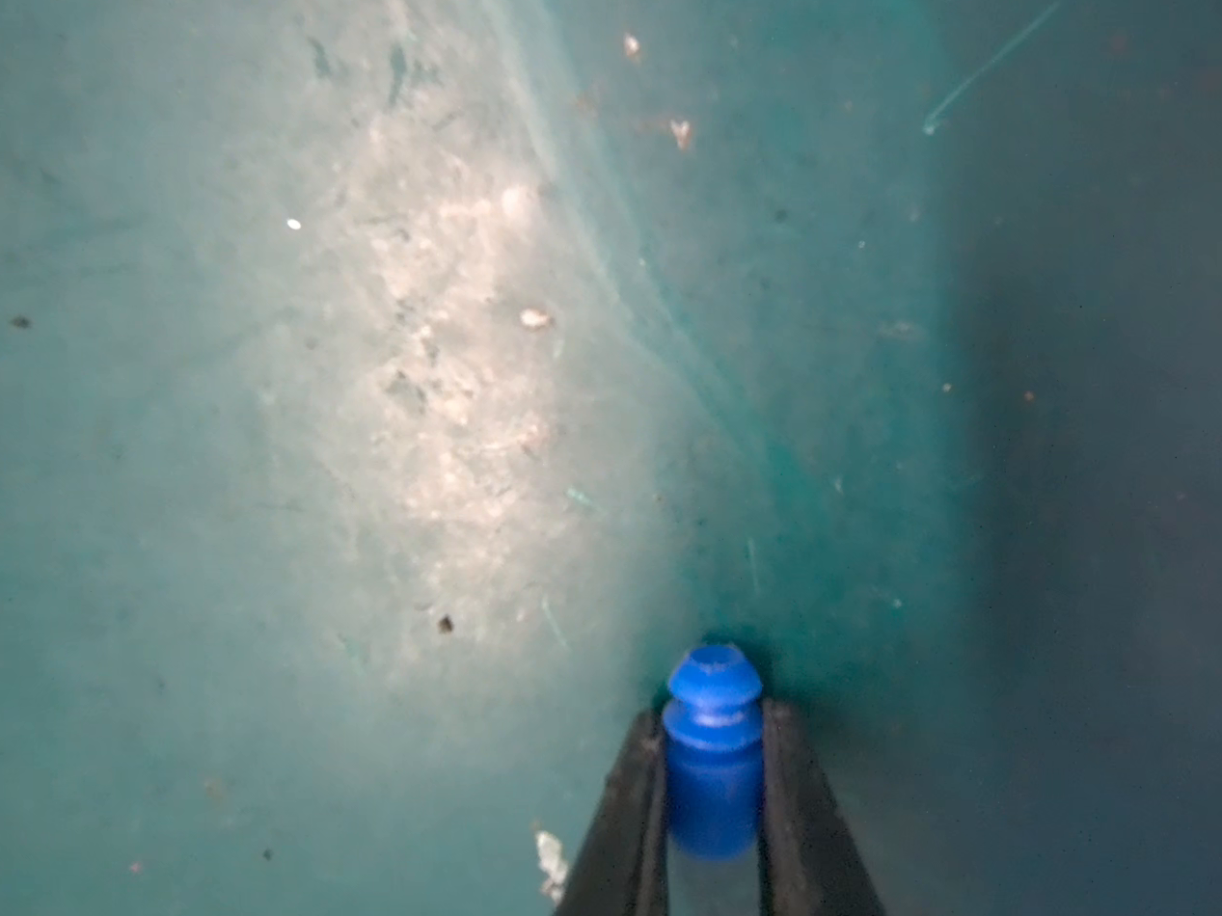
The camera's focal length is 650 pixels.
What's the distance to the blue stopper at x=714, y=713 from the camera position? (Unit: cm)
roughly 8.5 cm
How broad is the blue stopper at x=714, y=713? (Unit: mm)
roughly 12 mm
